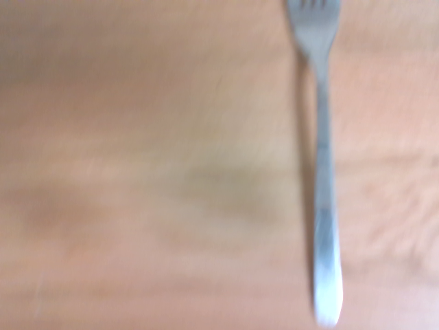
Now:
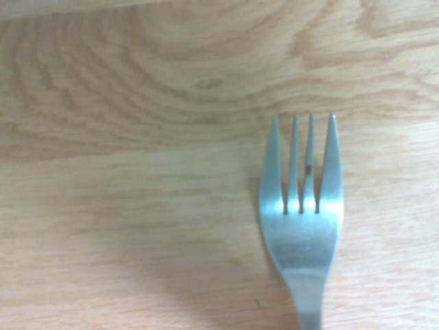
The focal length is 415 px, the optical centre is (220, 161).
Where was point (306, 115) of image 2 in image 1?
out of view
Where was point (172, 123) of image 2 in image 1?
out of view
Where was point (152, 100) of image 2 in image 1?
out of view
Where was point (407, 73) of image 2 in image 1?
out of view
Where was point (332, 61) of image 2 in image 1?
out of view
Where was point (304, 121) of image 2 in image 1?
out of view
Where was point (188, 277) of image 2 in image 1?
[171, 69]
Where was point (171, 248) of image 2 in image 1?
[159, 50]
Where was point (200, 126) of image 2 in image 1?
out of view
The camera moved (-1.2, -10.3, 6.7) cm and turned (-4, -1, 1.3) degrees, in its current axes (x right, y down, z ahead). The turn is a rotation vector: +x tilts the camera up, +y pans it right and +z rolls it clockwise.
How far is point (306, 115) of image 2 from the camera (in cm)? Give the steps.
Same point in image 1: out of view, so can't triangulate
Depth by eye ≈ 14.5 cm
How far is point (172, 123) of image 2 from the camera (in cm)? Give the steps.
Same point in image 1: out of view, so can't triangulate
Depth by eye ≈ 14.6 cm
